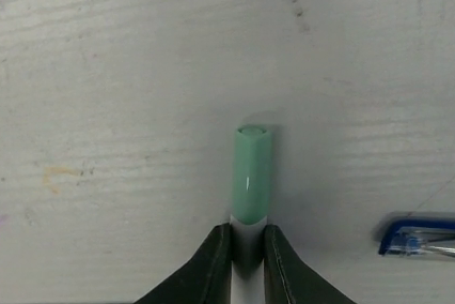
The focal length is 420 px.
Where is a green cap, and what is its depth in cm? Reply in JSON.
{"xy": [253, 139], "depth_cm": 13.0}
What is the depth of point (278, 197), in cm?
14.6
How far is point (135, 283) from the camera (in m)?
0.17
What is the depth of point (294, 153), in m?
0.14
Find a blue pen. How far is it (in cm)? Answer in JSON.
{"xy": [426, 239], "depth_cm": 14.0}
